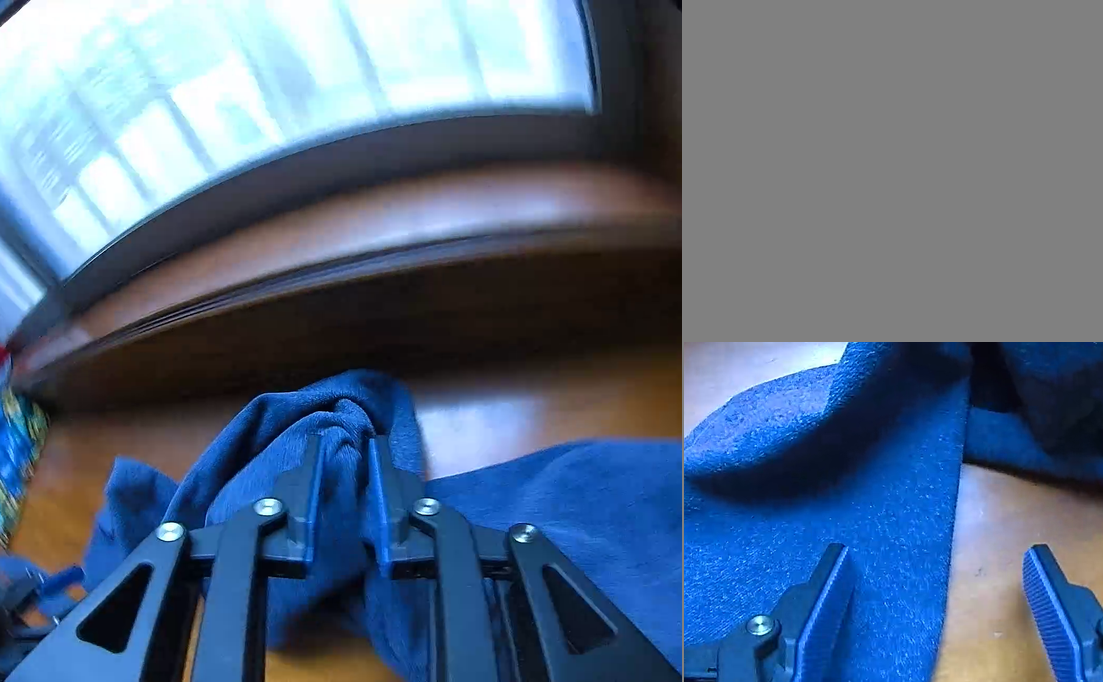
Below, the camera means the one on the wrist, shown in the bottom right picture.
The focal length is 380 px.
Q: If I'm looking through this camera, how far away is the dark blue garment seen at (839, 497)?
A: 0.133 meters
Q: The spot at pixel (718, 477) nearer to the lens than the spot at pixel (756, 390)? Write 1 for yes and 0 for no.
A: 1
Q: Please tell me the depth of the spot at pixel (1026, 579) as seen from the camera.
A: 0.109 meters
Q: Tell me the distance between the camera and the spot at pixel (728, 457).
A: 0.118 meters
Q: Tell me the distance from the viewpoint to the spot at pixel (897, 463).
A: 0.135 meters
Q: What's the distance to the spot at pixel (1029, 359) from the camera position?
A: 0.119 meters
